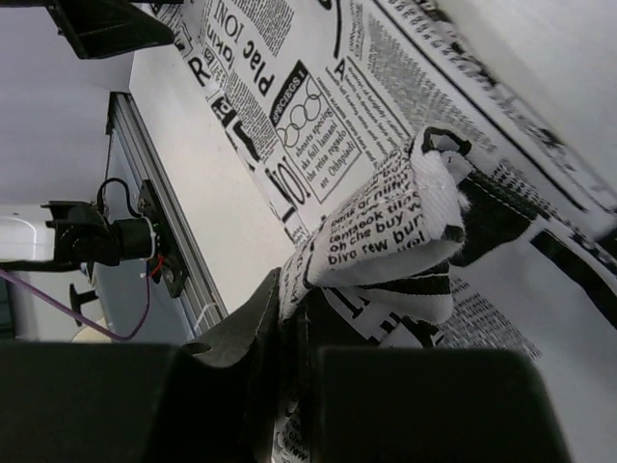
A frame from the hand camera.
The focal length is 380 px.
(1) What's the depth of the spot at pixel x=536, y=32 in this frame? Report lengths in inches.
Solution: That's 6.7 inches.
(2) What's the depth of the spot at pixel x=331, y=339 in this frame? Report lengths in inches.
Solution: That's 3.2 inches.
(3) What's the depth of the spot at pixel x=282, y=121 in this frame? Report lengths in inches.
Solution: That's 12.2 inches.
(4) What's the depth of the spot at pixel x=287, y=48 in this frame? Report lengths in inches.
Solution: That's 11.5 inches.
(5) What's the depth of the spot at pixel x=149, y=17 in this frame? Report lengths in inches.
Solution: That's 13.2 inches.
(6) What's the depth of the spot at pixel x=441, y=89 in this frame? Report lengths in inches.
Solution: That's 8.1 inches.
